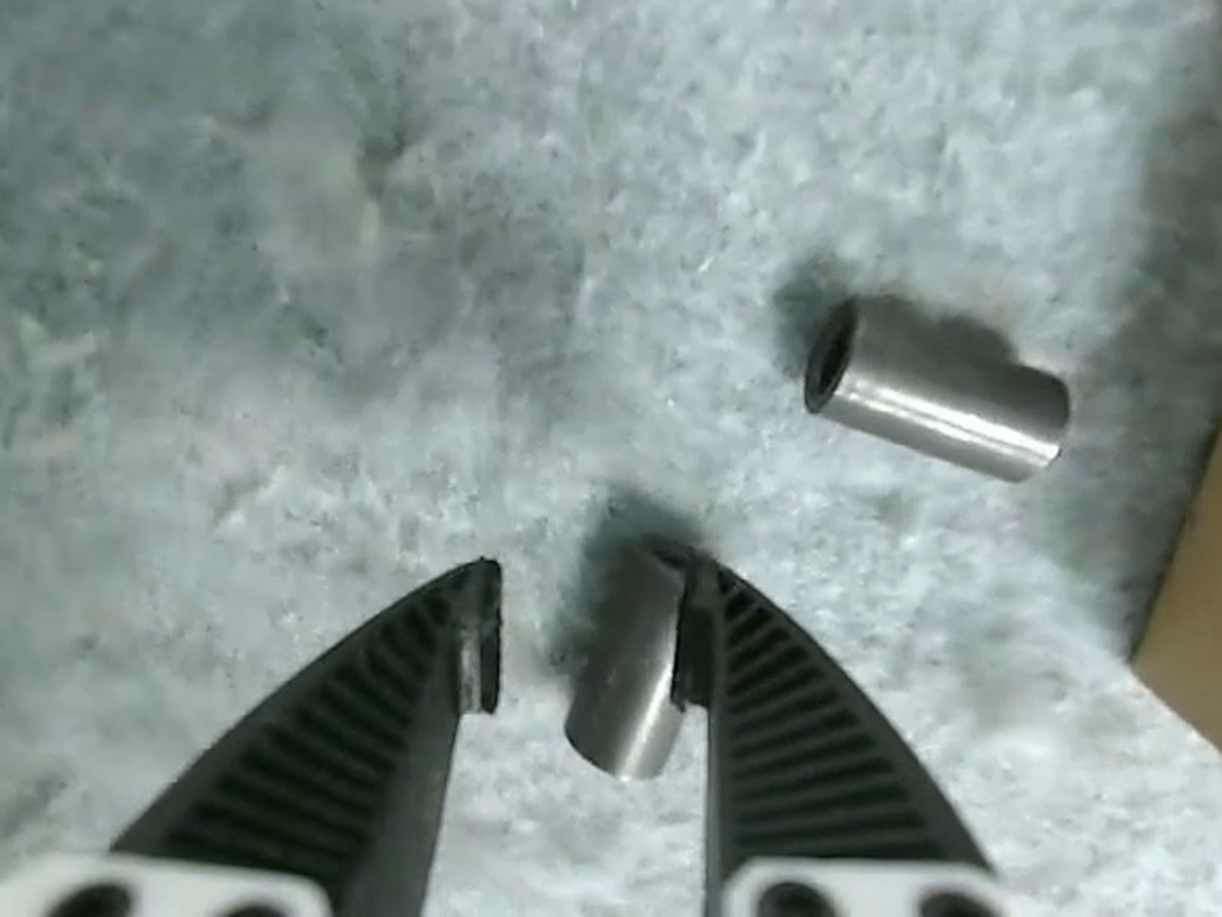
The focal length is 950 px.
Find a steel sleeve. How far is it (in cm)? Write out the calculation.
Position in the image: (631, 671)
Edges: (608, 772), (669, 563)
Size in pixels = √((669 − 608)² + (772 − 563)²) = 218 px
True size ≈ 3.4 cm
Distance = focal length × true size ÷ size in pixels = 950 × 3.4 ÷ 218 = 14.8 cm
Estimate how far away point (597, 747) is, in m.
0.15
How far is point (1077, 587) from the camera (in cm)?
15.8
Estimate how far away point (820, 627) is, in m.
0.16
